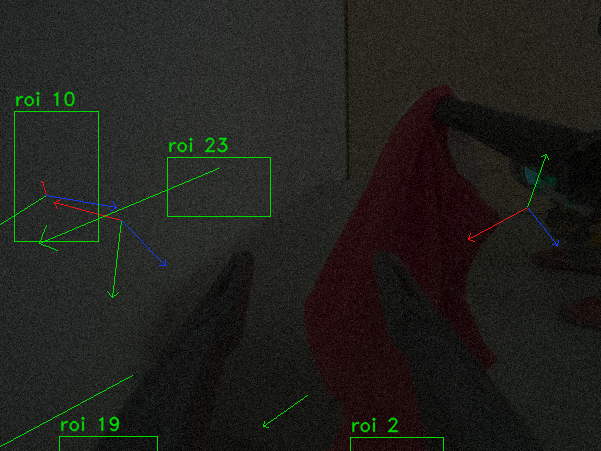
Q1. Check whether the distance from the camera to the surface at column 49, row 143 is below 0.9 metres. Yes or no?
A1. yes

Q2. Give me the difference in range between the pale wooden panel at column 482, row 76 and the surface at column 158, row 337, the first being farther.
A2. 0.834 metres.

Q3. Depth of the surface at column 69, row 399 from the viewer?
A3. I'd estimate 0.491 metres.

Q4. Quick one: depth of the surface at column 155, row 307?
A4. The camera is 0.634 metres from the surface at column 155, row 307.

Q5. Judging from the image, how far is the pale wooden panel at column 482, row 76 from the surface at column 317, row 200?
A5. It's about 1.090 metres.

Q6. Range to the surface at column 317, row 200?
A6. Roughly 1.091 metres from the viewpoint.

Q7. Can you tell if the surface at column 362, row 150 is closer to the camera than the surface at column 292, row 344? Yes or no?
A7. no

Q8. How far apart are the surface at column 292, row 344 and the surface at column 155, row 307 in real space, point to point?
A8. Around 0.327 metres, point to point.

